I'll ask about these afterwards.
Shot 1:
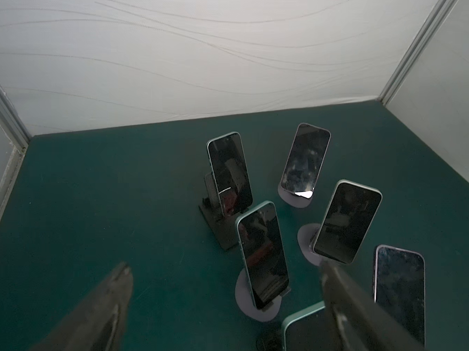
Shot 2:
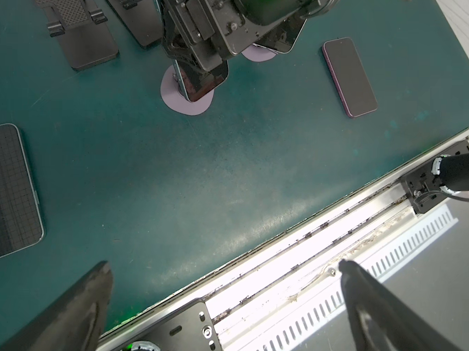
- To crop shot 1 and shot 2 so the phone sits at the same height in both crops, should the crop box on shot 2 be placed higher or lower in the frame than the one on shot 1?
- higher
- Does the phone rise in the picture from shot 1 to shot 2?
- yes
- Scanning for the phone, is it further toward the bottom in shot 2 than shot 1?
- no
